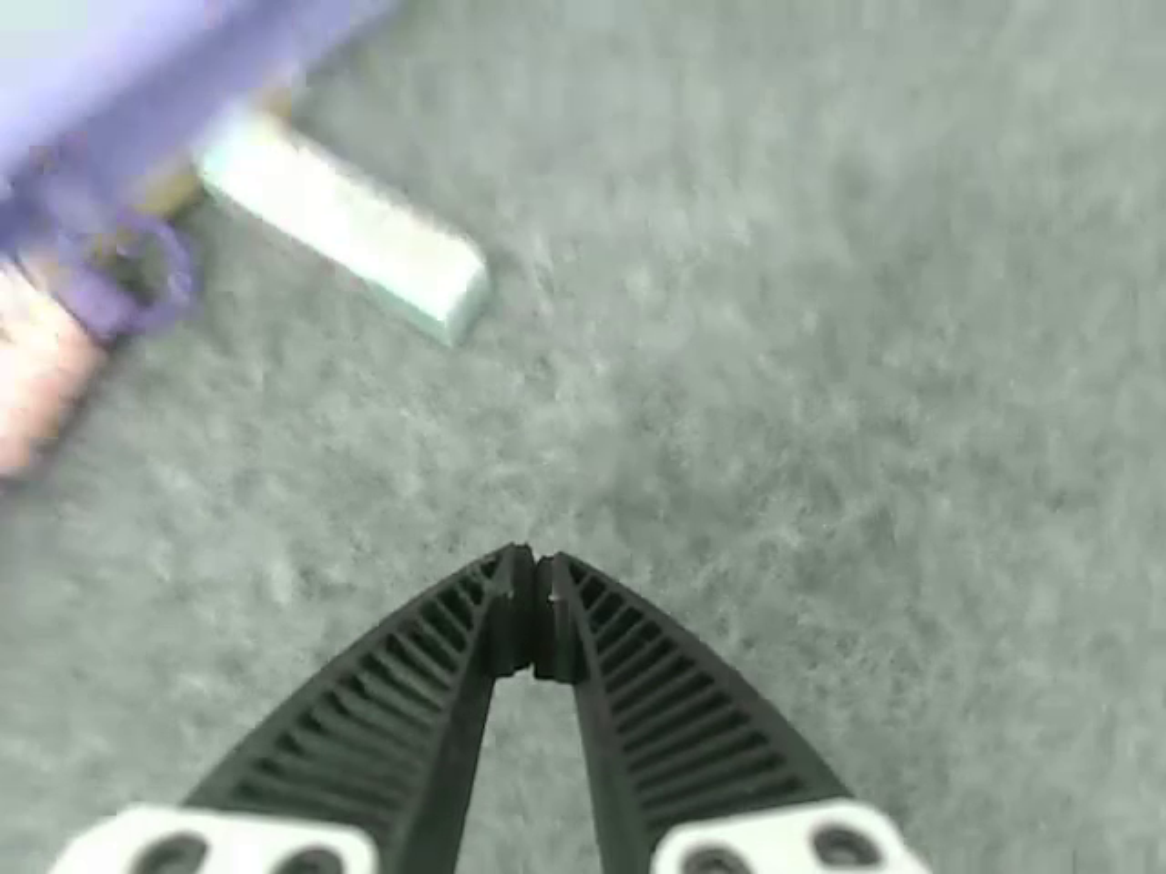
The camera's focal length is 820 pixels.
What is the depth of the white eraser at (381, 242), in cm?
17.1
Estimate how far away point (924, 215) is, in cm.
18.2
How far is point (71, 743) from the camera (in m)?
0.15
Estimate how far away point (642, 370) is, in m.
0.17
